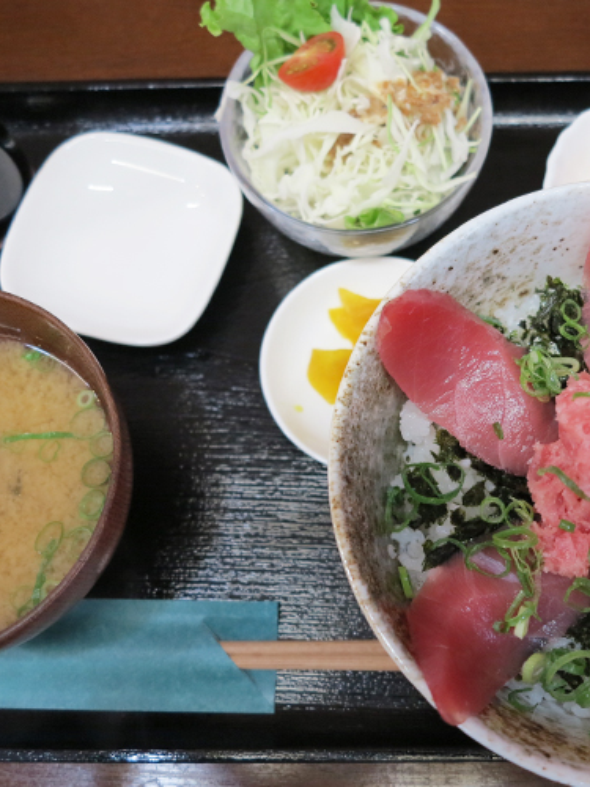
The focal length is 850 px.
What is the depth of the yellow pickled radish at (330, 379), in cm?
34.2
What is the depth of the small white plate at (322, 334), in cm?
34.6
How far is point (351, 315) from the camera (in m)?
0.35
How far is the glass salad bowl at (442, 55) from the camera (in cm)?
35.4
